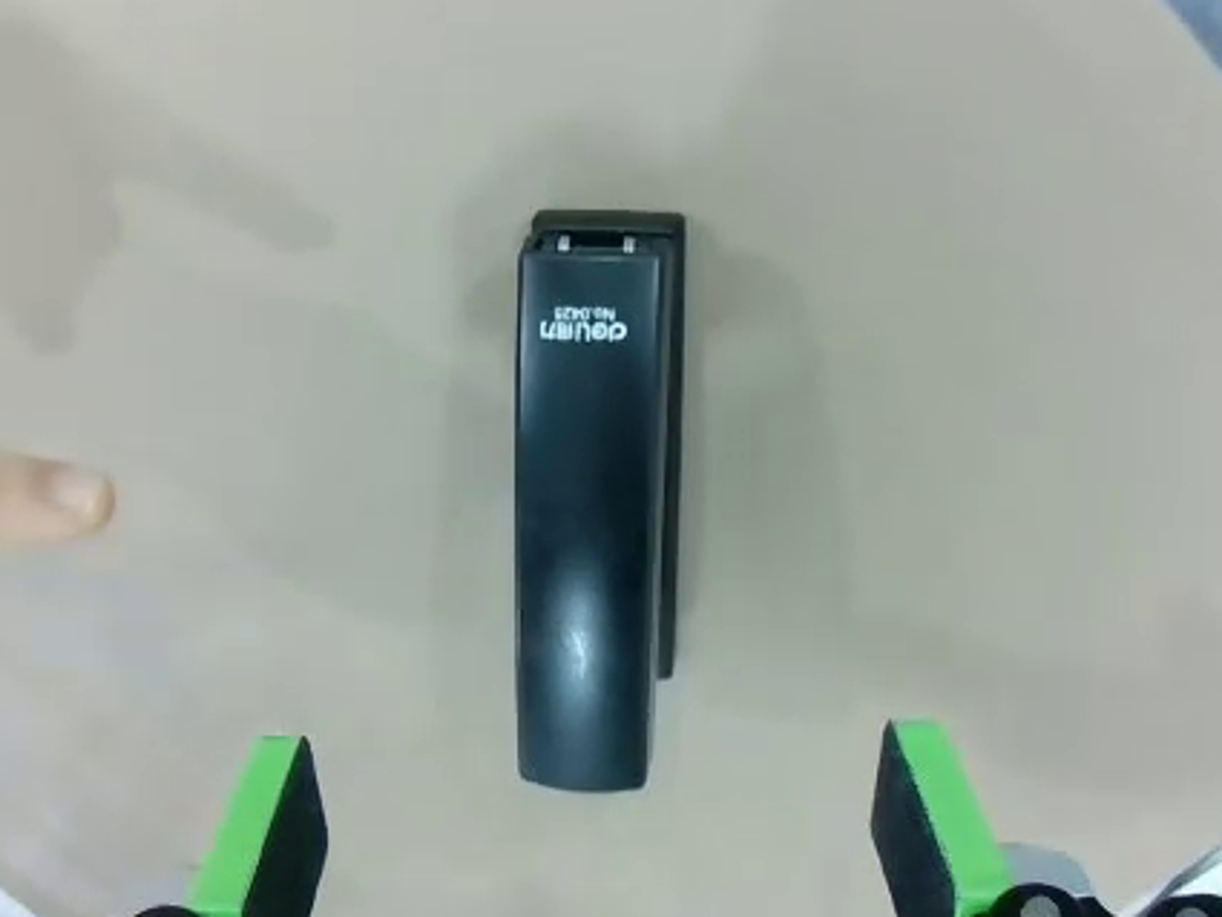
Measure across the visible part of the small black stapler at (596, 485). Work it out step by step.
Physical span ≈ 12.1 cm
Edges: (591, 792), (602, 211)
Span in the image = √((602 - 591)² + (792 - 211)²) = 581 px
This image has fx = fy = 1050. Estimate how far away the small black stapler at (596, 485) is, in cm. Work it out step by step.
Depth = focal length · physical span / span in the image = 1050 · 12.1 / 581 = 21.9 cm
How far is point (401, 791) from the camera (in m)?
0.305
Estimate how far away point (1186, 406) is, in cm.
21.9
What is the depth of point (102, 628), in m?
0.294
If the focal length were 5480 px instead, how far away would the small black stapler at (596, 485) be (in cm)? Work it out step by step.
Depth = focal length · physical span / span in the image = 5480 · 12.1 / 581 = 114.1 cm
